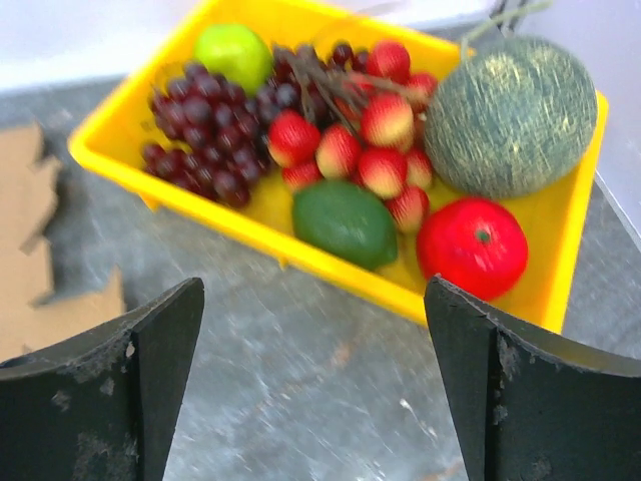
(1) Was the camera aimed too far right to have the melon @ x=511, y=124 centred? Return JSON.
Solution: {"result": "no"}
(2) In standard image coordinates, where y grows downward, which of the tomato @ x=471, y=243 or the melon @ x=511, y=124 has the smaller y value? Return JSON.
Solution: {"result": "the melon"}
(3) Suppose a hand presses on the camera-view left side of the tomato @ x=471, y=243 and shoves it sideways; will the tomato @ x=471, y=243 go toward the gripper or away from the gripper? Return JSON.
Solution: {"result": "away from the gripper"}
